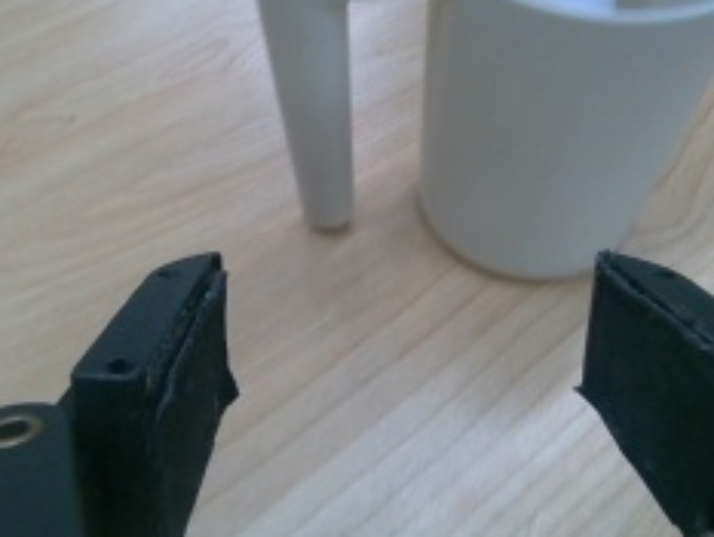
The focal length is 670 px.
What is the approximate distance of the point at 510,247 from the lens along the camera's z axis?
0.650 feet

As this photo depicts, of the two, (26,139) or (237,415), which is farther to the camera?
(26,139)

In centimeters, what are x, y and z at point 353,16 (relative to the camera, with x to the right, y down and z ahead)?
(-0.1, -11.1, 29.1)

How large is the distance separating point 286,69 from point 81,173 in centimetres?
11.2

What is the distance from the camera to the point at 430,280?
0.21 meters

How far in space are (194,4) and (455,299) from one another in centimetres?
19.2

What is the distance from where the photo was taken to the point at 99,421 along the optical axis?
0.07 m

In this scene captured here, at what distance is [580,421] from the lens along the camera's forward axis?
18.2 centimetres

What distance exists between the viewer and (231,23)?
291 millimetres

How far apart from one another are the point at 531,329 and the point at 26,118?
0.21m

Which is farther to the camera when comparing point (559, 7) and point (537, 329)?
point (537, 329)

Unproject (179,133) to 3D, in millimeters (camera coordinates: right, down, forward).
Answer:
(-68, -52, 252)

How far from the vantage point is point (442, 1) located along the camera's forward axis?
0.504 feet

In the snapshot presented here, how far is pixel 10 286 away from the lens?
212mm

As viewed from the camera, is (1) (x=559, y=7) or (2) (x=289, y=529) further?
(2) (x=289, y=529)

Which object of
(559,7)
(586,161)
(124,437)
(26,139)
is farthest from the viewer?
(26,139)

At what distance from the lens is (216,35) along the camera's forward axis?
0.940ft

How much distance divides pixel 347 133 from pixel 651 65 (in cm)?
8.2

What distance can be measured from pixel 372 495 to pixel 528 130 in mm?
100

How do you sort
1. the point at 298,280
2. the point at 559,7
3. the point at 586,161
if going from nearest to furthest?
the point at 559,7 < the point at 586,161 < the point at 298,280

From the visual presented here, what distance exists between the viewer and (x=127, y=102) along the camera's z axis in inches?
10.33

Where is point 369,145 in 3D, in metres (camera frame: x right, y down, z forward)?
(0.004, -0.045, 0.244)

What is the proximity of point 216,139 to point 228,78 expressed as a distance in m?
0.04
